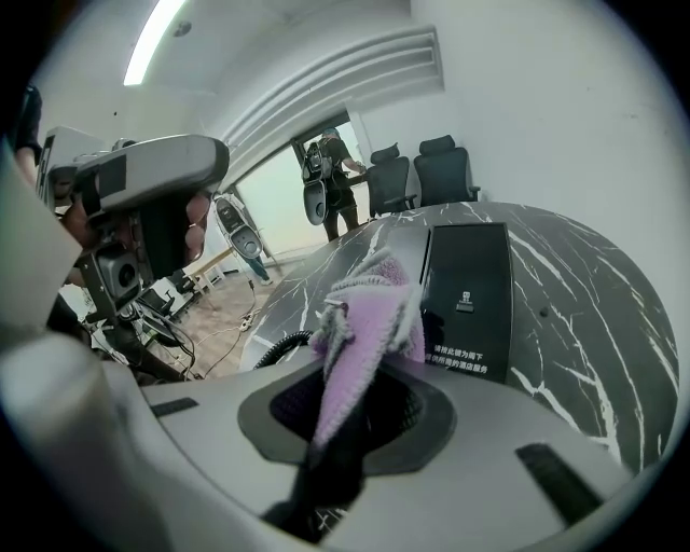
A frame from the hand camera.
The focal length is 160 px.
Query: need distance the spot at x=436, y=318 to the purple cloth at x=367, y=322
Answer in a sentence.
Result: The distance separating the spot at x=436, y=318 and the purple cloth at x=367, y=322 is roughly 6 centimetres.
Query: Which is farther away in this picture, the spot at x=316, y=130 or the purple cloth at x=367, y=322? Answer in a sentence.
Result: Given the spot at x=316, y=130 and the purple cloth at x=367, y=322, the farther one from the lens is the spot at x=316, y=130.
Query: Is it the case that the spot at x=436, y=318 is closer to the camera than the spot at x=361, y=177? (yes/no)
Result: Yes
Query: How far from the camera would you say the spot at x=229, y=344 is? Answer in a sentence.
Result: The camera depth at the spot at x=229, y=344 is 140 centimetres.
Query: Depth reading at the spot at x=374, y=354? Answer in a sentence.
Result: The z-distance from the camera to the spot at x=374, y=354 is 7 centimetres.
